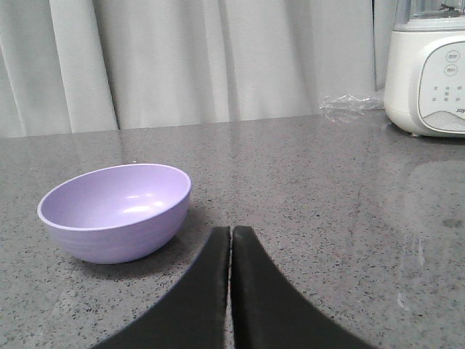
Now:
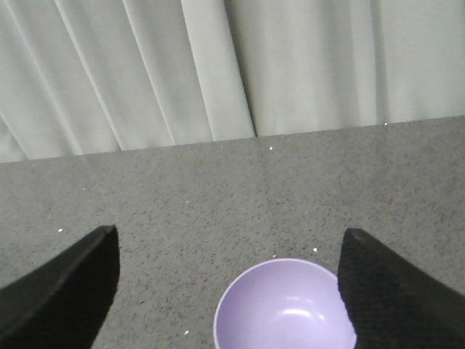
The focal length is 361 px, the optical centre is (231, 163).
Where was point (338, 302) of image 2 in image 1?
[175, 183]
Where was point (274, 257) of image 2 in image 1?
hidden
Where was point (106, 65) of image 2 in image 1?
out of view
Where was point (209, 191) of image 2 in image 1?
[59, 162]
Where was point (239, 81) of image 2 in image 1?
[103, 69]
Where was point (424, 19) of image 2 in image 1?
[260, 32]
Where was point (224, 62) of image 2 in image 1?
[89, 49]
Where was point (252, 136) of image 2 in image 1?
[115, 129]
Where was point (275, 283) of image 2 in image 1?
[116, 185]
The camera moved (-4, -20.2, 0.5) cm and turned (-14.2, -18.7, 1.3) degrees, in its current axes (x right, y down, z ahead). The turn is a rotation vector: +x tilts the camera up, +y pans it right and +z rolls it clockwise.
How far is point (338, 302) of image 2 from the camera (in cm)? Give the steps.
Same point in image 1: (175, 183)
Lens distortion: small
Without the rotation = (175, 183) rotated by (14.2, 18.7, -1.3) degrees = (294, 92)
Shift in y = 92 − 302 = -210 px
Pixels from centre = 92 − 163 = -71 px
Depth = (focal length × move down − pixels from centre × move ahead) ÷ shift = (361 × (-20.2) − (-71) × 0.5) ÷ (-210) = (-7292.2 − (-35.5)) ÷ (-210) = -7256.7 ÷ (-210) = 34.6 cm
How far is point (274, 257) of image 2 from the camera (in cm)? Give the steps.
Same point in image 1: hidden, so can't triangulate
Estimated depth ≈ 47.4 cm
